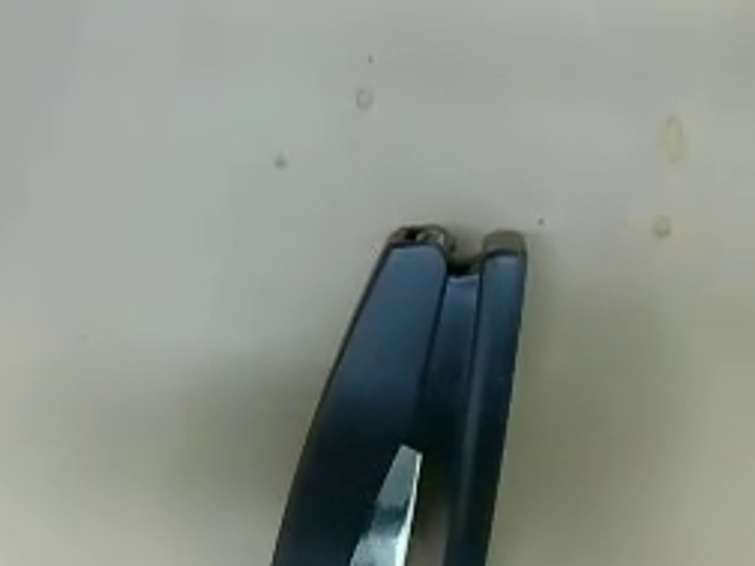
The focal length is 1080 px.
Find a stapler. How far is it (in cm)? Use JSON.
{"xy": [414, 408], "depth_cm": 24.3}
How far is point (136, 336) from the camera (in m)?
0.283
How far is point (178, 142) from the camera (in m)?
0.271
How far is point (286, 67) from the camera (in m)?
0.263
